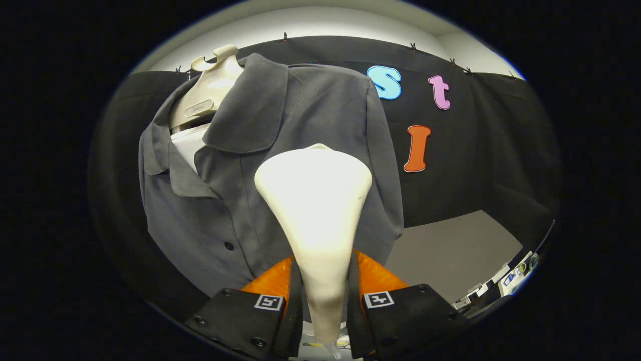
Depth estimate for the point at <433, 84>, please. Use centimeters. Tell me briefly.
=> The point at <433, 84> sits 65.1 cm from the camera.
Camera-to-point at <457, 168> range, in centimeters? Use a full sentence.
=> The camera is separated from the point at <457, 168> by 86.9 cm.
Which is more close to camera, the point at <360, 290> or the point at <409, 95>? Use a full sentence.
=> In the depth comparison of the point at <360, 290> and the point at <409, 95>, the closer one is the point at <360, 290>.
Is the point at <372, 67> out past 29 cm from the camera?
=> Yes.
camera to the point at <456, 130> distance pls
Use centimeters. Use a full sentence.
=> Looking through the camera, the point at <456, 130> is about 76.9 cm away.
At what distance from the camera does the point at <369, 279> appear, in centimeters? Use a full sentence.
=> In camera coordinates, the point at <369, 279> has a depth of 8.9 cm.
